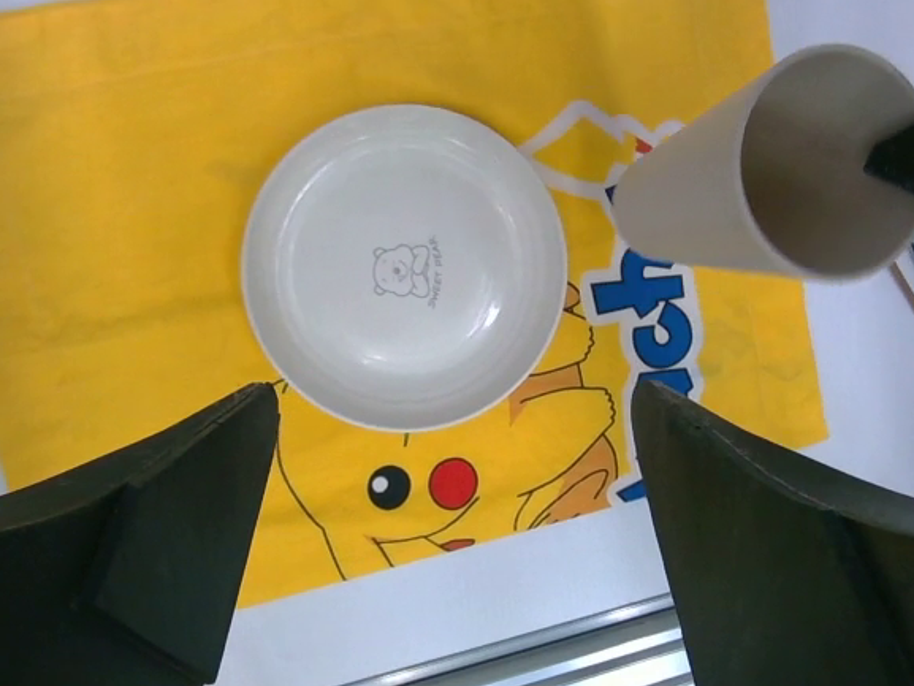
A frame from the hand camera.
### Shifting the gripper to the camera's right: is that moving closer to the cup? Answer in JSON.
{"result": "yes"}

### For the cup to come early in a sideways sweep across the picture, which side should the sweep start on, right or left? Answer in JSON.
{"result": "right"}

